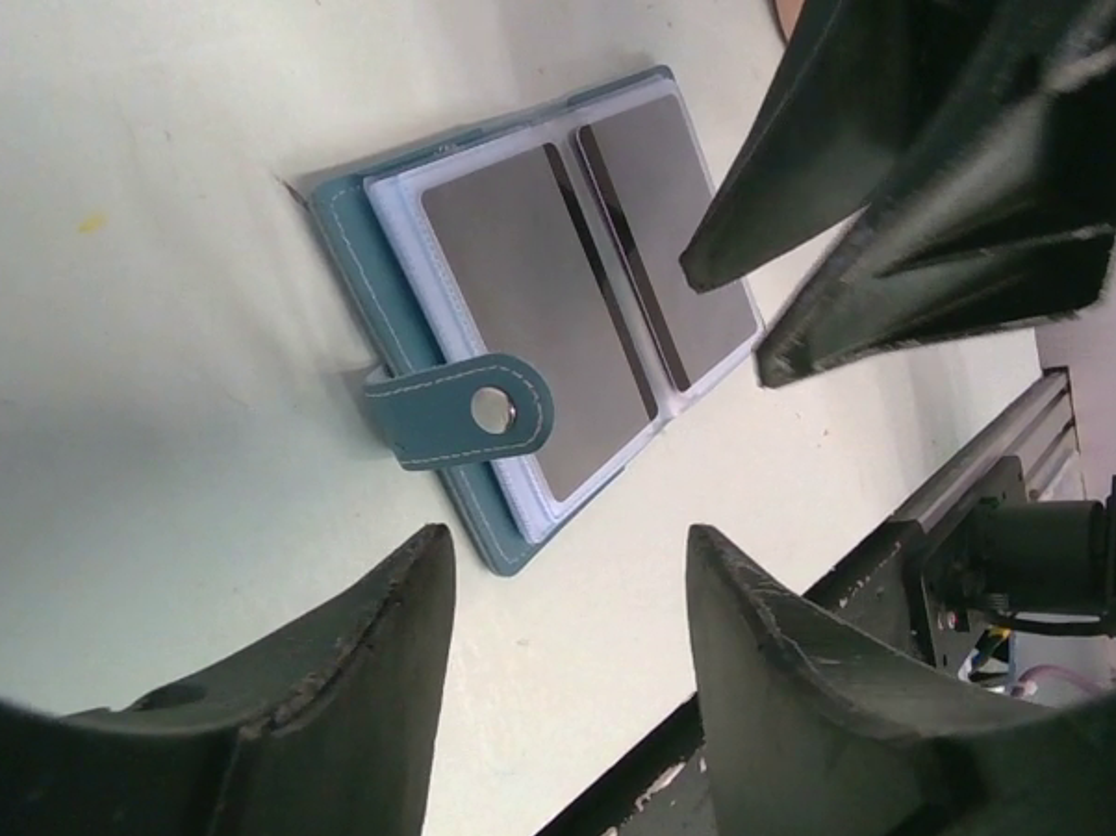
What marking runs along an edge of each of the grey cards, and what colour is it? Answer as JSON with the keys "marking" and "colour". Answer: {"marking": "stripe", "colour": "black"}
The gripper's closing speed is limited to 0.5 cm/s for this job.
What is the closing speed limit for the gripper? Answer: The gripper's closing speed is limited to 0.5 cm/s.
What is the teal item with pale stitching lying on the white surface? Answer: A card holder
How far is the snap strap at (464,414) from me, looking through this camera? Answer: ~16.2 centimeters
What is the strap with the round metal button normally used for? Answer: It is used to fasten the item shut.
